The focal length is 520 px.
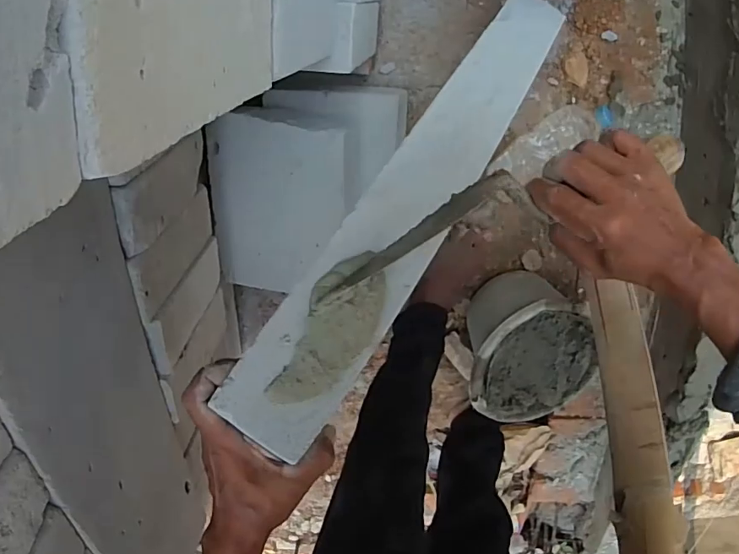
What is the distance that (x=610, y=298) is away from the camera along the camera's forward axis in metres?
0.58

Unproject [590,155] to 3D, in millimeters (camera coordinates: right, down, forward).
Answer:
(152, -79, 326)

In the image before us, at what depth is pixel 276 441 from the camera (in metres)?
0.34

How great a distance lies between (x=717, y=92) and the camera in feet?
1.82

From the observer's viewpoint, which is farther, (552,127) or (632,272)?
(552,127)

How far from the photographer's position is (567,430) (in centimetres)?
104.6

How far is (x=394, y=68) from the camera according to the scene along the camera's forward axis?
723 millimetres

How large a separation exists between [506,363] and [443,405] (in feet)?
0.87

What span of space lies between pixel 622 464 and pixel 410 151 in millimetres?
386

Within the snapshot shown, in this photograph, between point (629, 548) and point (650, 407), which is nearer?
point (629, 548)

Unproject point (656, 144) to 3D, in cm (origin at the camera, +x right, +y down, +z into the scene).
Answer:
(21.6, -9.2, 33.7)

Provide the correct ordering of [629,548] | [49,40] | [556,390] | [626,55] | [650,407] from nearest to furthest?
1. [49,40]
2. [629,548]
3. [650,407]
4. [626,55]
5. [556,390]

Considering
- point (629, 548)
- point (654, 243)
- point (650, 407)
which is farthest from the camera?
point (650, 407)

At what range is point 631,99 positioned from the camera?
70.2 centimetres

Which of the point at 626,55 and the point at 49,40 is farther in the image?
the point at 626,55

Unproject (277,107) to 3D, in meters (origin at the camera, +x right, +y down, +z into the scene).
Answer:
(-0.126, -0.233, 0.683)

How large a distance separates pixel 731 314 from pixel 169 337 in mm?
525

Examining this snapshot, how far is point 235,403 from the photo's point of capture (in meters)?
0.34

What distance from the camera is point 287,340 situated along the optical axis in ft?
1.19

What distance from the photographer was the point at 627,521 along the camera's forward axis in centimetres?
42.6

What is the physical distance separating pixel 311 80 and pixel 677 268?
1.916ft

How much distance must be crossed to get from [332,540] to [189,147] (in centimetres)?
50.1

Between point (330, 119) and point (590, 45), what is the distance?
1.363 ft
